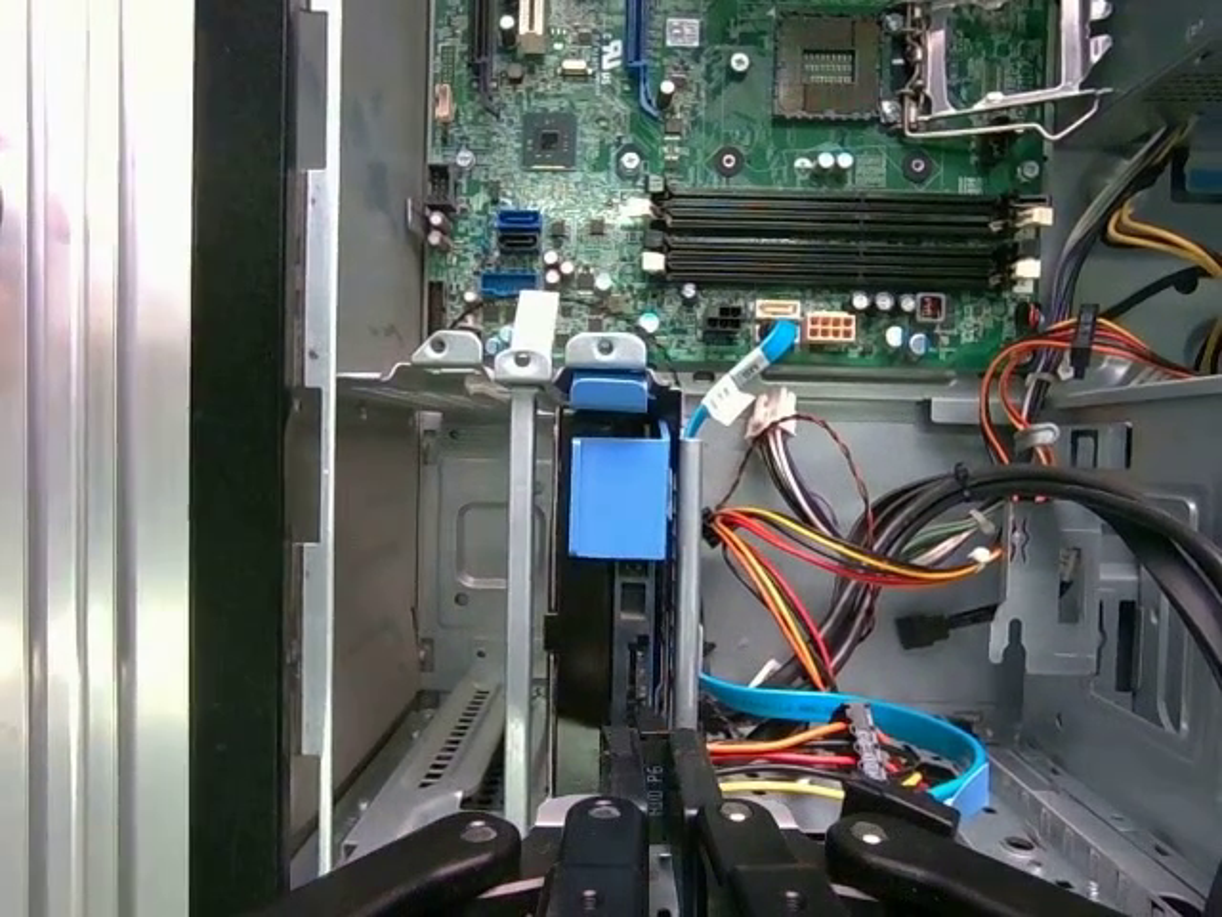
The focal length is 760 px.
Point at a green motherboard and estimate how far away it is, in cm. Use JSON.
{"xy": [638, 128], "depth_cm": 29.9}
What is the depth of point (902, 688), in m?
0.319
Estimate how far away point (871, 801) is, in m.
0.120
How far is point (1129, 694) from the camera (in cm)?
30.6
